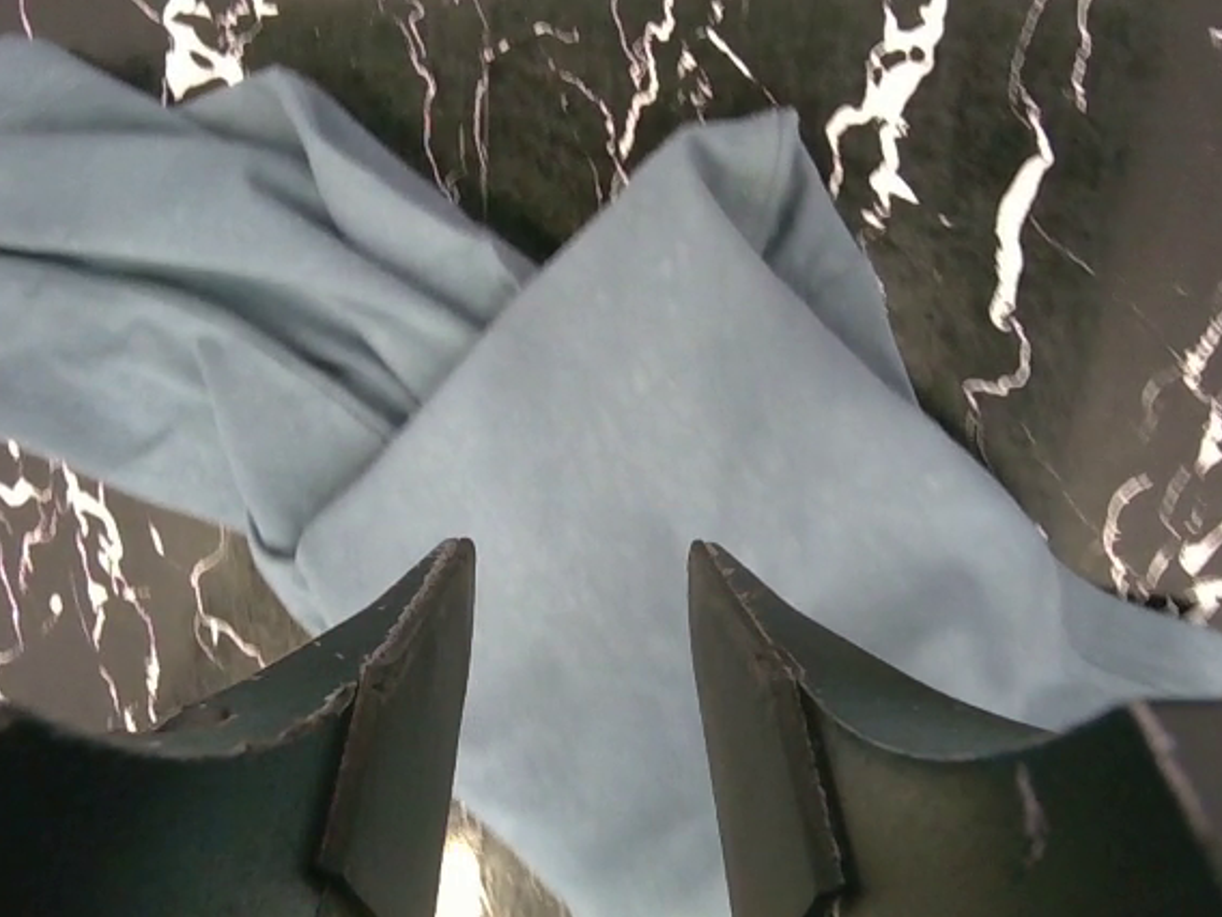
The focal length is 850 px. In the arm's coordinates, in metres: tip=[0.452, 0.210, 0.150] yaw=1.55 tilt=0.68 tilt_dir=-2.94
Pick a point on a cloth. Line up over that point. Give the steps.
Cloth: at (207, 300)
Spot straight below the gripper: (640, 448)
Error right in the picture ≈ -0.141 m
Error up in the picture ≈ 0.042 m
Picture right, in the arm's axes = (cos(yaw), sin(yaw)) = (cos(1.55), sin(1.55)) = (0.021, 1.000)
Picture up, in the arm's axes = (-sin(yaw), cos(yaw)) = (-1.000, 0.021)
Move = error right × picture right + error up × picture up = -0.141 × (0.021, 1.000) + 0.042 × (-1.000, 0.021) = (-0.045, -0.140) m
Goal = tip + move = (0.452, 0.210) + (-0.045, -0.140) = (0.407, 0.070) m
Distance to move = √((-0.045)² + (-0.140)²) = 0.147 m
Lined up already (within 0.02 m)? 0.147 ≥ 0.02, so no
